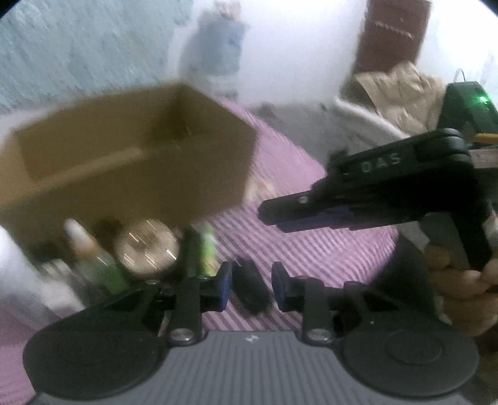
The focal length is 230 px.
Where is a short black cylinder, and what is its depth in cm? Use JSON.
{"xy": [252, 289], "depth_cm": 23.7}
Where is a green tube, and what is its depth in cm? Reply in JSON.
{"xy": [206, 249], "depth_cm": 24.8}
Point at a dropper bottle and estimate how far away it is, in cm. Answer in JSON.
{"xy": [90, 255], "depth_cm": 15.5}
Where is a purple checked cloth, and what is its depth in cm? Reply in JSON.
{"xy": [311, 249], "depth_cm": 29.3}
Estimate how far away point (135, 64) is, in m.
1.131
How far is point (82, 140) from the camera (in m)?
0.300
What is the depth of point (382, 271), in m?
0.279
